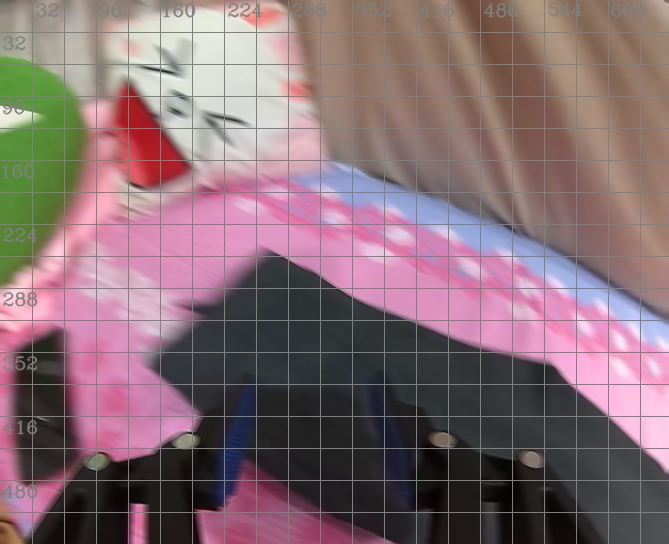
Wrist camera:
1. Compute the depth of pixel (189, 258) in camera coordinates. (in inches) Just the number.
13.2
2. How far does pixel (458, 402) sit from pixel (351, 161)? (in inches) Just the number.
17.5
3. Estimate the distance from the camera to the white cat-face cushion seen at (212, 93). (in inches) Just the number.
13.9
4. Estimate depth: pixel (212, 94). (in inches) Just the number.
13.9
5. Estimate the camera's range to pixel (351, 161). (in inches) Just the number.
21.3
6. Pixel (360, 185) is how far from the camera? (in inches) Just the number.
20.2
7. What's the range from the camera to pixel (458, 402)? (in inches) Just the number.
8.9
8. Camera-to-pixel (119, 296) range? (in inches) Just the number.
11.0
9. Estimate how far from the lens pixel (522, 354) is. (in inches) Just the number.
11.0
